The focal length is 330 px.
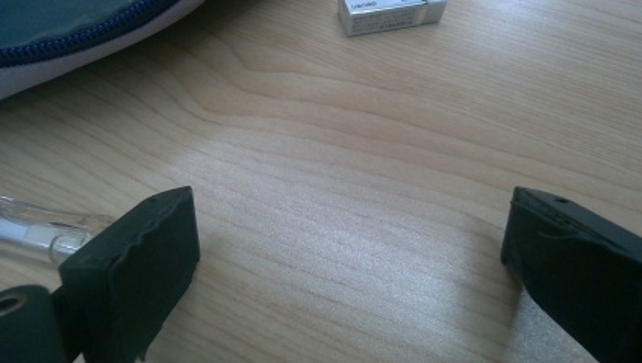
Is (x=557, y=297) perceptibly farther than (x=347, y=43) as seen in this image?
No

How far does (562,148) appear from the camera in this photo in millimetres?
115

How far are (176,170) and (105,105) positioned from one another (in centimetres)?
4.4

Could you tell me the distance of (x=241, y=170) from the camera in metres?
0.11

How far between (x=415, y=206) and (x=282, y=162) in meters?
0.05

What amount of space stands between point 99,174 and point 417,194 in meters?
0.11

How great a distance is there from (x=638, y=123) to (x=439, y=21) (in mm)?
84

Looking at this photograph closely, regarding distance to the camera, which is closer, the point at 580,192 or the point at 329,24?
the point at 580,192

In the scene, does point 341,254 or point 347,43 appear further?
point 347,43

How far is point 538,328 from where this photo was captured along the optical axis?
0.09m

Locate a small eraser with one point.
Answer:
(389, 14)

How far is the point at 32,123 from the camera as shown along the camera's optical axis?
0.396 ft

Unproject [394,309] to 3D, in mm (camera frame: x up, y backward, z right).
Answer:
(-36, -92, 21)

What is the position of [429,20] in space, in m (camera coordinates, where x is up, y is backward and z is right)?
(0.070, -0.143, 0.047)

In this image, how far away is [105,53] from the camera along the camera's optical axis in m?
0.11

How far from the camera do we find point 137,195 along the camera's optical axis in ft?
0.35

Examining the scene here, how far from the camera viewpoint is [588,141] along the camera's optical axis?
0.12m

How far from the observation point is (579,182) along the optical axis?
0.358 feet
